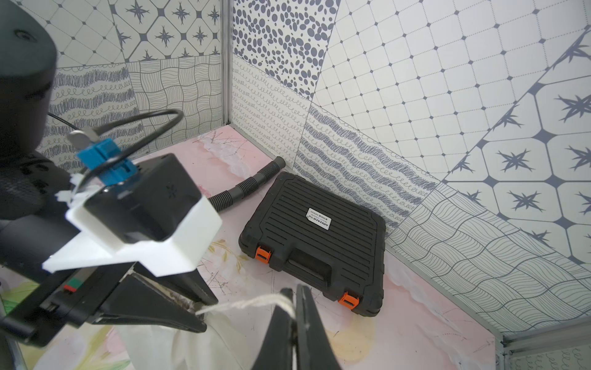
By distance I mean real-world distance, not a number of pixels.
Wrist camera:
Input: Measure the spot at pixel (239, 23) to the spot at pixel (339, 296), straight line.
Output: Straight line: 32.9 in.
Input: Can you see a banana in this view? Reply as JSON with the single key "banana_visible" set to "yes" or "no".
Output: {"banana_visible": "no"}
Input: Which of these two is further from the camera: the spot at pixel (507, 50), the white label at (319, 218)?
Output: The farther one is the white label at (319, 218).
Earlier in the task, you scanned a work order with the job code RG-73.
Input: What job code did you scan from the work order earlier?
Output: The job code was RG-73.
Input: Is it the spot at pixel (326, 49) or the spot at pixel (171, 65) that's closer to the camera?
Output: The spot at pixel (326, 49) is closer to the camera.
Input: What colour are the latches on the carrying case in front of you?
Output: The latches are orange.
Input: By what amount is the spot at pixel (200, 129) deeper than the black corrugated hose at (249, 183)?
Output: 8.8 in more distance.
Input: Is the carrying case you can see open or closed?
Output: The carrying case is closed.
